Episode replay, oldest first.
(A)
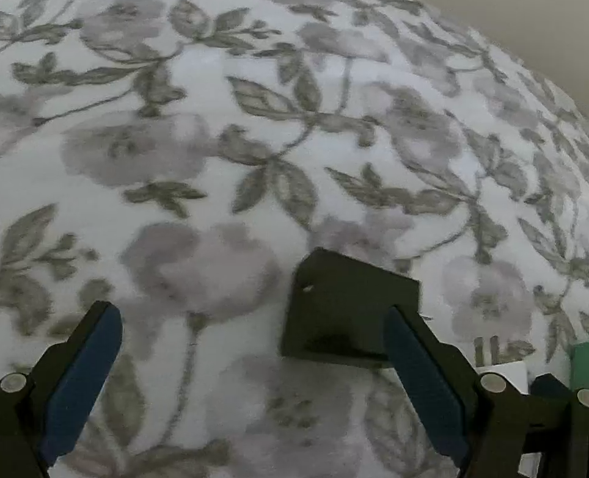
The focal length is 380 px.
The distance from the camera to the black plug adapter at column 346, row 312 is 6 inches.
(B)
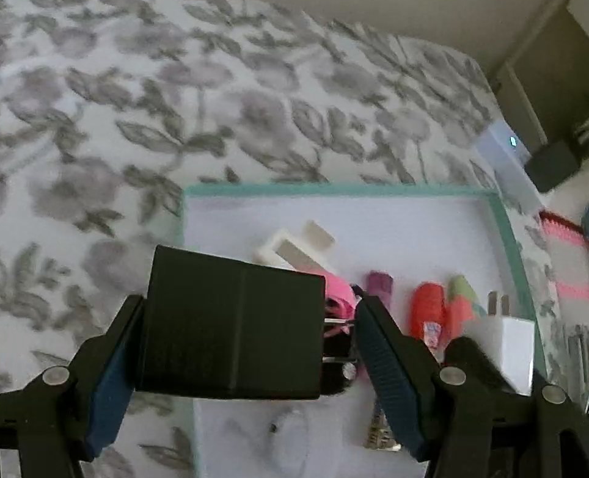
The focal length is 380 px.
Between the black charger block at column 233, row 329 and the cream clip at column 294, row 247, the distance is 6 inches.
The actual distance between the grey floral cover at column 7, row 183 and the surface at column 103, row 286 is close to 5 inches.
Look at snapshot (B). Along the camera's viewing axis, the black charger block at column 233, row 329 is 4 inches out.
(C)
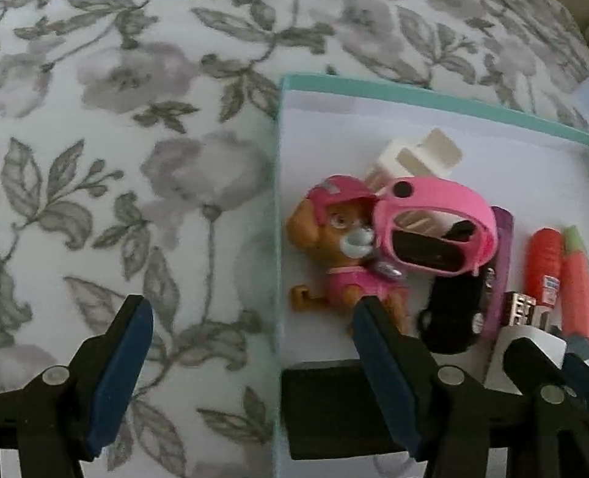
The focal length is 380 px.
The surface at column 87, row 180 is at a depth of 7 inches.
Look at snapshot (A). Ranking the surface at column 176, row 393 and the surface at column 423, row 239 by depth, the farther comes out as the surface at column 423, row 239.
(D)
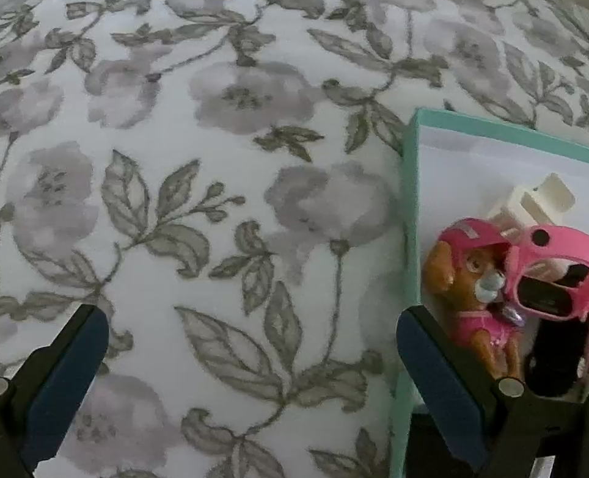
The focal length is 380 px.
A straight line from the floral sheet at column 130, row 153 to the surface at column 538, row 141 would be 9 inches long.
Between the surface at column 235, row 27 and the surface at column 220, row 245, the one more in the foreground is the surface at column 220, row 245.
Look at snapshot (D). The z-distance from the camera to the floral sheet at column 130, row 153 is 8 inches.
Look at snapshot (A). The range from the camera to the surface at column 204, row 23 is 9 inches.
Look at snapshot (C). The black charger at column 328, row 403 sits 5 inches from the camera.
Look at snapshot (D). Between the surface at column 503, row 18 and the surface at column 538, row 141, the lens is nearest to the surface at column 538, row 141.
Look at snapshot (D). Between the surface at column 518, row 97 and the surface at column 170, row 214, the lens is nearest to the surface at column 170, row 214.
